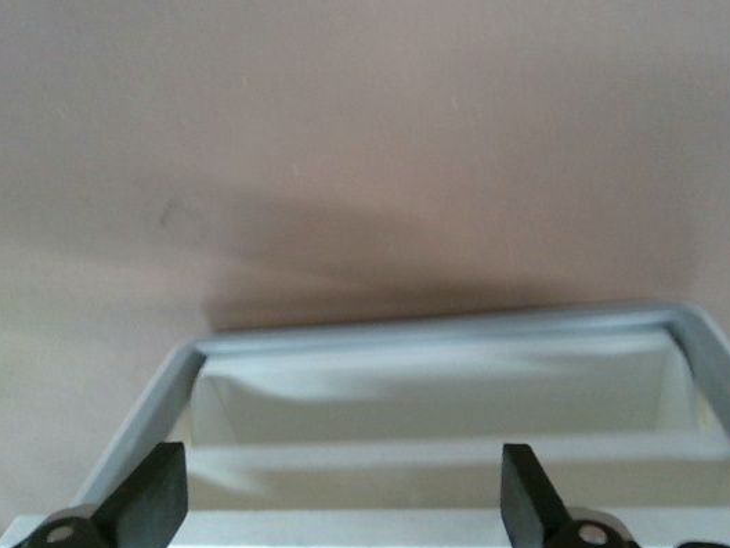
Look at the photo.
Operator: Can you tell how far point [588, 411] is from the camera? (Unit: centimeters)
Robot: In this image, the depth of point [588, 411] is roughly 29.0 centimeters.
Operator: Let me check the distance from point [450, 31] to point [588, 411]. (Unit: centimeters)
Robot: The distance of point [450, 31] from point [588, 411] is about 20.9 centimeters.
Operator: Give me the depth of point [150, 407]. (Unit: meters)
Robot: The depth of point [150, 407] is 0.273 meters.
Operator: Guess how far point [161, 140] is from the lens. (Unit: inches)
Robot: Point [161, 140] lies at roughly 10.3 inches from the camera.
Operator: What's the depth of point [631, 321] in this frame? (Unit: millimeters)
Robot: Point [631, 321] has a depth from the camera of 266 millimeters.
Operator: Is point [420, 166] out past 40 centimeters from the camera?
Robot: no
